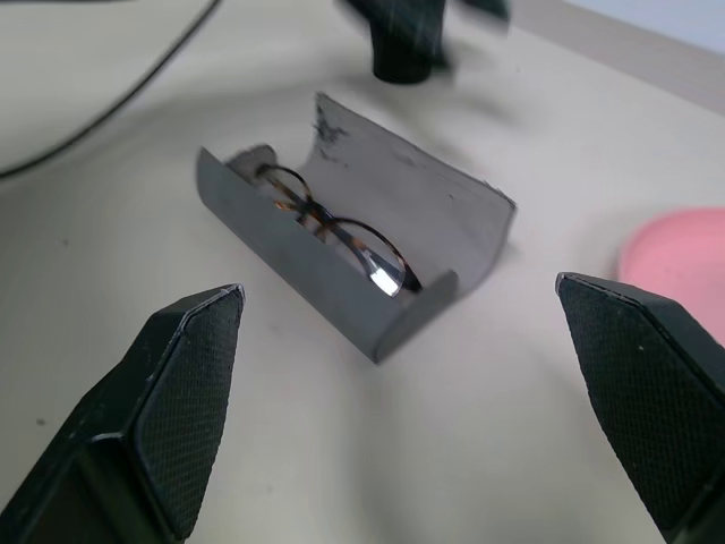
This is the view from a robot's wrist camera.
distance from camera to pixel 361,416 ... 185 mm.
dist pixel 361,416 to pixel 461,323 ... 72 mm.
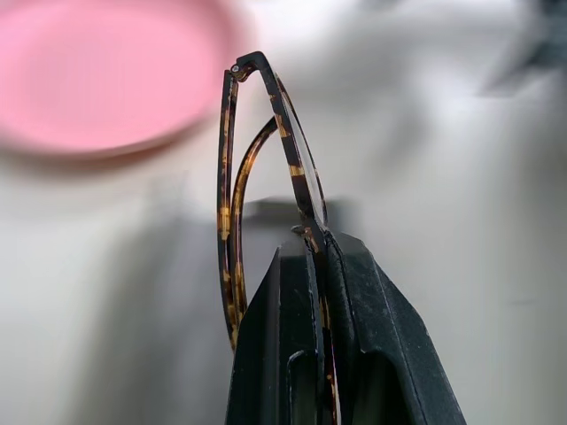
distance from camera to pixel 355,352 ... 59 mm.
dist pixel 116,310 to pixel 248,339 ... 142 mm.
